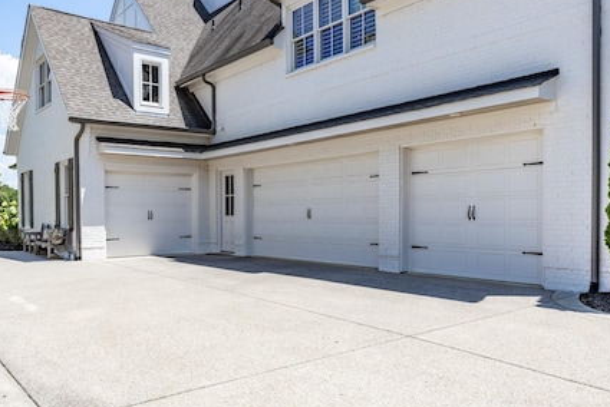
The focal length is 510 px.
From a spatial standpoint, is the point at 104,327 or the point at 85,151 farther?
the point at 85,151

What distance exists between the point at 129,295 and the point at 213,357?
365 cm

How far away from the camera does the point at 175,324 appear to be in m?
5.79

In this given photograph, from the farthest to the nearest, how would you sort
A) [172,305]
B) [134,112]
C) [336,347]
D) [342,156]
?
[134,112], [342,156], [172,305], [336,347]

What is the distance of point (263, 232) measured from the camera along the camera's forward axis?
547 inches

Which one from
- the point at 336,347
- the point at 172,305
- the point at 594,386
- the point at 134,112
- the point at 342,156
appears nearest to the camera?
the point at 594,386

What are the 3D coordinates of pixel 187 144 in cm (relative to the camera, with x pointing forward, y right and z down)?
(1477, -348, -175)

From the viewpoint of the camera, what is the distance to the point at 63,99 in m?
12.8

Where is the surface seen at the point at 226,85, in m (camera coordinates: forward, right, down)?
(14.90, -2.34, -3.48)

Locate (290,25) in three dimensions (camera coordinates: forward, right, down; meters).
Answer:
(12.87, -0.38, -4.49)

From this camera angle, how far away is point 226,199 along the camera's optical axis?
1495 cm

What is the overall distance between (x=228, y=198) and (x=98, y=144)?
398cm

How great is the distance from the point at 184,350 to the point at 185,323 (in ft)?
3.74

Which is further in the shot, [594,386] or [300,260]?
[300,260]

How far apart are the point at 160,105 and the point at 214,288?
7888 millimetres

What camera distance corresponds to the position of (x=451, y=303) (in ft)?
23.1

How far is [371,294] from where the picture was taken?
25.3ft

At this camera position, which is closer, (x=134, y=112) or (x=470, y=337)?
(x=470, y=337)

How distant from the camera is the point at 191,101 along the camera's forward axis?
52.2ft

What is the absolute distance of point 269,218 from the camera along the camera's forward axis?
45.0ft

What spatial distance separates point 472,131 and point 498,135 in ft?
1.40

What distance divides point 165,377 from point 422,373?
2088mm

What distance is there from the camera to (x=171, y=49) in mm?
16340
